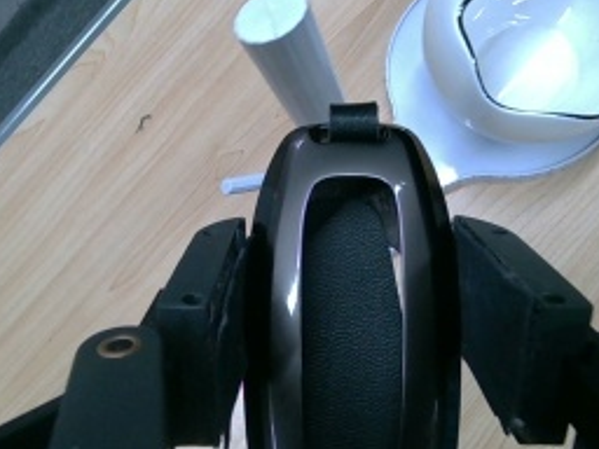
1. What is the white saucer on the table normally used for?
It is normally used to hold a cup and catch drips.
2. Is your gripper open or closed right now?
It is partly open, with its jaws closed around an object.
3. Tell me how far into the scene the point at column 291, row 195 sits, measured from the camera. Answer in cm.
around 9.9 cm
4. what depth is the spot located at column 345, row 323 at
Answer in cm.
around 9.4 cm
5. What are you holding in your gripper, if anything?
A glossy dark, rounded object with a black leather-like panel
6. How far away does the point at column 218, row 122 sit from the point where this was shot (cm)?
around 41.4 cm
